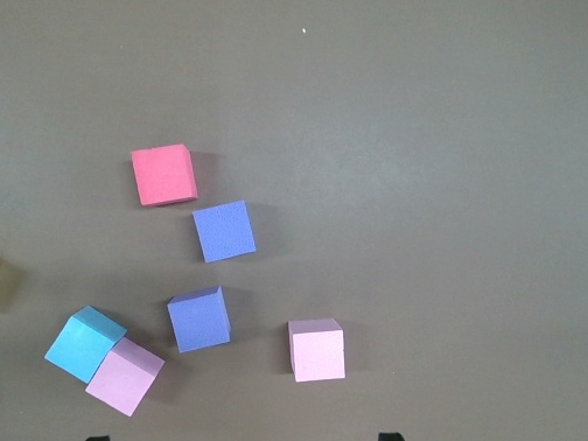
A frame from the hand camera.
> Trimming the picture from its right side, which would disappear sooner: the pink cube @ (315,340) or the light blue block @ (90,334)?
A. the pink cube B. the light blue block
A.
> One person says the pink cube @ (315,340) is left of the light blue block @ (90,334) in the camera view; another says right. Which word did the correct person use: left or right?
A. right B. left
A.
